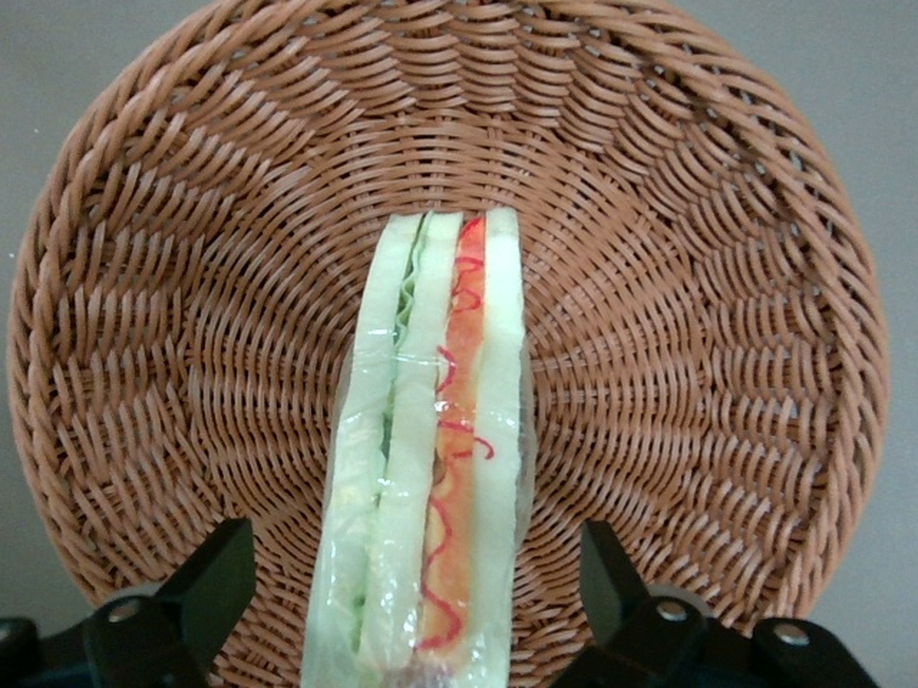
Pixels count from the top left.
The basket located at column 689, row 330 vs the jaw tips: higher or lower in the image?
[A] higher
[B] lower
[A]
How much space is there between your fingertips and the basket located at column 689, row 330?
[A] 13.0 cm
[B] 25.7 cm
[A]
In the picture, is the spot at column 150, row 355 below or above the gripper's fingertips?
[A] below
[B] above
[B]
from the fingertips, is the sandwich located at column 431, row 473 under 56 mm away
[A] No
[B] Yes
[B]
